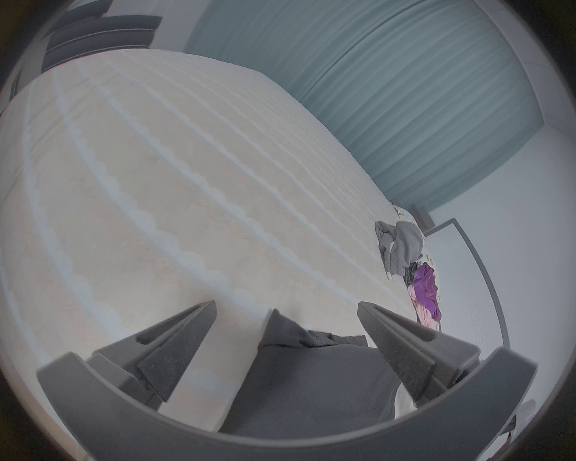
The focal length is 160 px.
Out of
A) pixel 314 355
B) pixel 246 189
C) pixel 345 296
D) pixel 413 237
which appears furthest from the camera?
pixel 413 237

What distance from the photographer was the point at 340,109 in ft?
3.56

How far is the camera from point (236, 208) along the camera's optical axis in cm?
17.9

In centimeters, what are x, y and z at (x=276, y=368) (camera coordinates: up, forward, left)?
(-11.4, 10.3, 0.9)

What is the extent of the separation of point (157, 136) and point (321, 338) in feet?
1.05

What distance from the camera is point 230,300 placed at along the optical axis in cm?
12.8

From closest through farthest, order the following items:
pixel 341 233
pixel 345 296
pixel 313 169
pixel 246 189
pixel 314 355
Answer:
1. pixel 314 355
2. pixel 246 189
3. pixel 345 296
4. pixel 341 233
5. pixel 313 169

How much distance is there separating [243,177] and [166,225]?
0.406ft

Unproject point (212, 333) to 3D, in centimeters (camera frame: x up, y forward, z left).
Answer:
(-8.3, 10.5, 6.0)

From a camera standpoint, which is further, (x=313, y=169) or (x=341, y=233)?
(x=313, y=169)

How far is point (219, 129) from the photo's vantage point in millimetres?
227

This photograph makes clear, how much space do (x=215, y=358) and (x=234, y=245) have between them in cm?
10.6

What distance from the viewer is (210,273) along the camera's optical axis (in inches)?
5.06

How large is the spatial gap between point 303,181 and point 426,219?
65.36 inches

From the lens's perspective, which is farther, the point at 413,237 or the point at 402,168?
the point at 402,168

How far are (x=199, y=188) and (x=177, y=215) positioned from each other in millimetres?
44

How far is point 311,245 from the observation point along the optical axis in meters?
0.23

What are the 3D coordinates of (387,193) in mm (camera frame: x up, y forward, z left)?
(378, 1403, -1020)

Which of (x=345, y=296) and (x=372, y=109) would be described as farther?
(x=372, y=109)

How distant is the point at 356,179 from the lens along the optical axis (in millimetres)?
658

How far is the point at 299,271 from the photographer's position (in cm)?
19.6

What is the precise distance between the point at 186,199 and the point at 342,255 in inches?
10.12

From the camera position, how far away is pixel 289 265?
19.0cm
